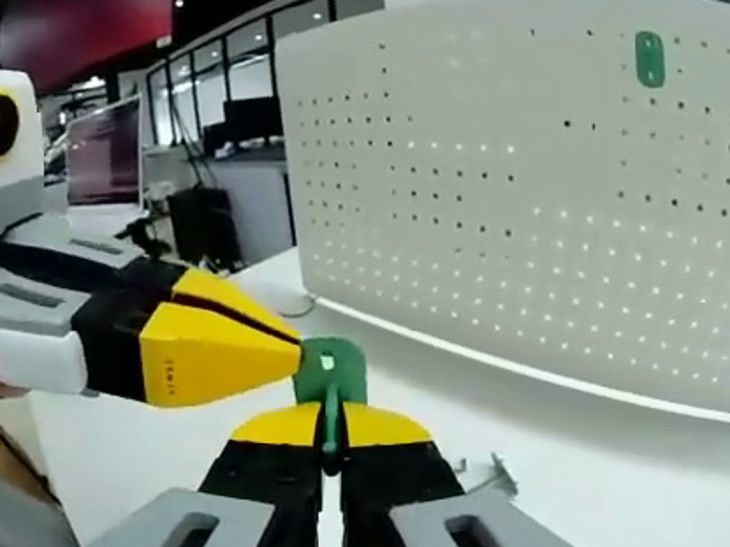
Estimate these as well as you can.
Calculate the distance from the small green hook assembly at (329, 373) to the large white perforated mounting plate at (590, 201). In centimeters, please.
~27 cm

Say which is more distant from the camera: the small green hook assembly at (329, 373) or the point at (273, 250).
That would be the point at (273, 250).

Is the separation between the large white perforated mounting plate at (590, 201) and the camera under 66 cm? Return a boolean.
true

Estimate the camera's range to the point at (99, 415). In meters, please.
The depth is 0.31 m.

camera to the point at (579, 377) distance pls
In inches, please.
Close to 13 in.

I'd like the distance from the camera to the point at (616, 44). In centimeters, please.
Somewhere near 20 cm.

